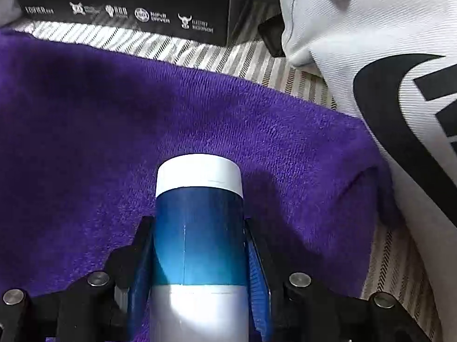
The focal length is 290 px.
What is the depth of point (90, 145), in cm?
15.2
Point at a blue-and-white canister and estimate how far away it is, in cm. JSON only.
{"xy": [199, 311], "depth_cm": 7.6}
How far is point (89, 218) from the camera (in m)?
0.133
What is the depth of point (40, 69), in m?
0.161
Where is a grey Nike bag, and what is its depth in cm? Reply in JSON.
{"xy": [432, 70], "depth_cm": 7.1}
